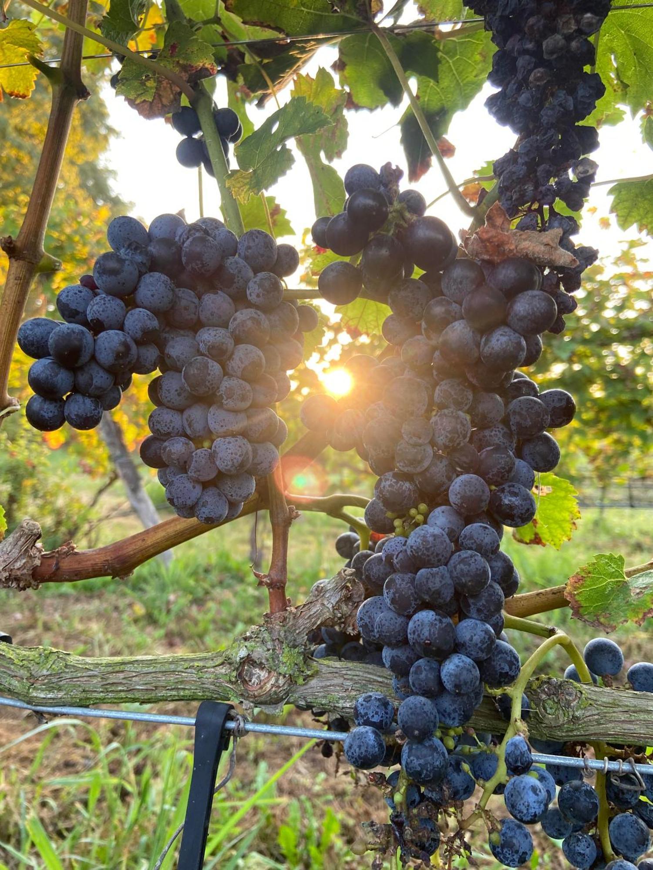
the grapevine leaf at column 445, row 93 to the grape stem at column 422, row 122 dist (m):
0.07
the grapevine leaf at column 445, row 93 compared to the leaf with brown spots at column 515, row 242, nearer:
leaf with brown spots
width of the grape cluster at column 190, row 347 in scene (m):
0.10
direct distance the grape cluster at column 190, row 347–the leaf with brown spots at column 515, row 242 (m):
0.10
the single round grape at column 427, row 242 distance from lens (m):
0.22
